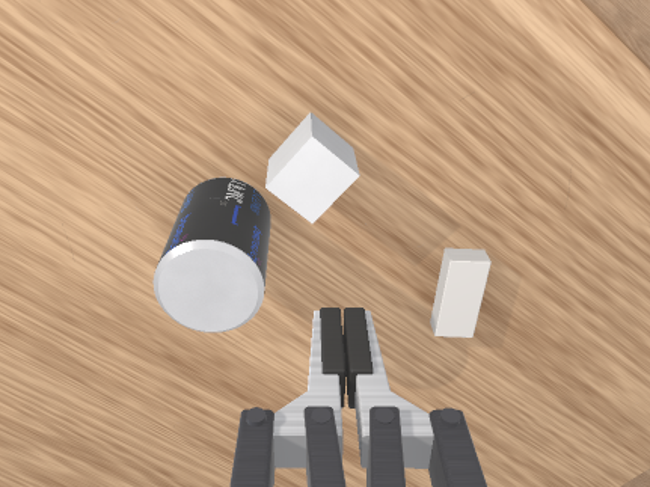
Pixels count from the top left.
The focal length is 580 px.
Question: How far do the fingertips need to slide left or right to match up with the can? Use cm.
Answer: left 6.6 cm

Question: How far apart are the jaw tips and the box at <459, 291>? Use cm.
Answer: 33.5 cm

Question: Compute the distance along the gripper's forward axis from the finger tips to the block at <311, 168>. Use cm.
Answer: 22.9 cm

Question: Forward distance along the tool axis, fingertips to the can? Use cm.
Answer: 17.2 cm

